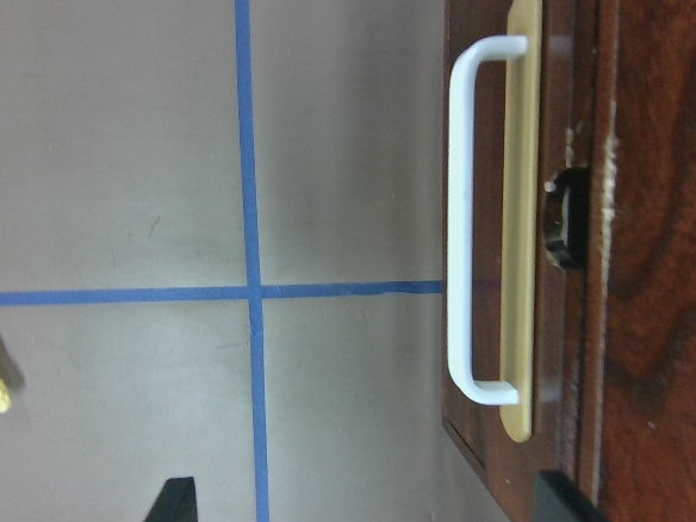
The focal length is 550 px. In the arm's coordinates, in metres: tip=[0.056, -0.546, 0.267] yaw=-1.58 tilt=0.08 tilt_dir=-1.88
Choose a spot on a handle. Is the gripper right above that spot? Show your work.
Handle: pixel (498, 48)
Spot straight below the gripper: (310, 316)
Gap right in the image: about 0.076 m
Gap up in the image: about 0.149 m
Image right, in the arm's axes = (cos(yaw), sin(yaw)) = (cos(-1.58), sin(-1.58)) = (-0.009, -1.000)
Image up, in the arm's axes = (-sin(yaw), cos(yaw)) = (1.000, -0.009)
Move = gap right * image right + gap up * image up = 0.076 * (-0.009, -1.000) + 0.149 * (1.000, -0.009) = (0.148, -0.077) m
New position = tip + move = (0.056, -0.546) + (0.148, -0.077) = (0.204, -0.623) m
Distance to move = sqrt(0.148^2 + (-0.077)^2) = 0.167 m
Lined up (within 0.02 m)? 0.167 >= 0.02, so no
